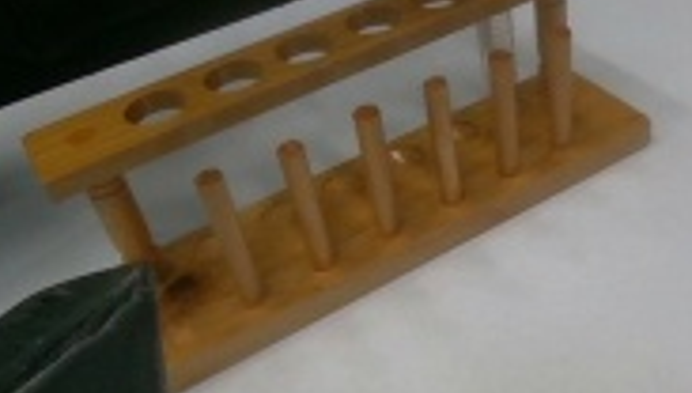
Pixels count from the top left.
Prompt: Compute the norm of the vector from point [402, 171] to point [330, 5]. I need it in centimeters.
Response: 22.3

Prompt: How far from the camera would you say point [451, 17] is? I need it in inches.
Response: 12.8

